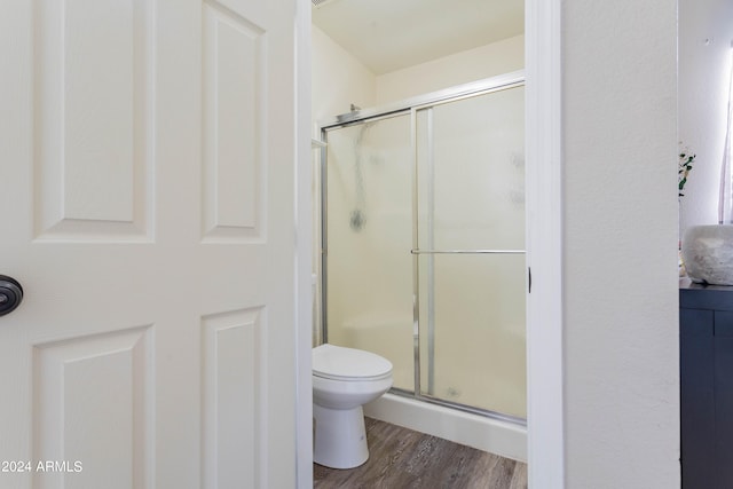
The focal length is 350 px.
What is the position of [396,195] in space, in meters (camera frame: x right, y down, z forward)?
(0.20, -0.32, 2.32)

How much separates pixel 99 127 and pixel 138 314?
14.4 inches

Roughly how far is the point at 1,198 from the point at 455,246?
1954mm

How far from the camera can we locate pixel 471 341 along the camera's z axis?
84.4 inches

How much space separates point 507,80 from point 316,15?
1.24m

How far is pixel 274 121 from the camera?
1.00 m

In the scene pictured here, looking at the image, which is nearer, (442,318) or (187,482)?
(187,482)

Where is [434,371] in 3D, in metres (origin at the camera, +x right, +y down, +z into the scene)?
(0.42, 0.79, 2.17)

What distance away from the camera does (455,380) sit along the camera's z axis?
214 centimetres

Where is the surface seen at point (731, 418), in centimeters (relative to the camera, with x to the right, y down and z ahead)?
(84, 40, 81)

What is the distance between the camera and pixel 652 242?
29.5 inches

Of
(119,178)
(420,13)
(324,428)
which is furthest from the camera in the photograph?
(420,13)

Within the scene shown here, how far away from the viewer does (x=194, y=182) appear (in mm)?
814

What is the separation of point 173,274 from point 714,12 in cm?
233

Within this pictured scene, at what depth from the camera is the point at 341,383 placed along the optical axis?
1590mm

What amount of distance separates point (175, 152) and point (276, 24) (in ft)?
1.71

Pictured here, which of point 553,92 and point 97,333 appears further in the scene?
point 553,92

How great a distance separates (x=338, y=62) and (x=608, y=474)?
263 cm

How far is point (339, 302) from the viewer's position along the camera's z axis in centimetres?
247

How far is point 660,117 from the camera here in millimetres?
745

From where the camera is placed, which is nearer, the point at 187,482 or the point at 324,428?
the point at 187,482

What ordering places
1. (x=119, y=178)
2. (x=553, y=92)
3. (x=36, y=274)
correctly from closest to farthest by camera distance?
(x=36, y=274)
(x=119, y=178)
(x=553, y=92)

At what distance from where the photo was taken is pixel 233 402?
34.9 inches
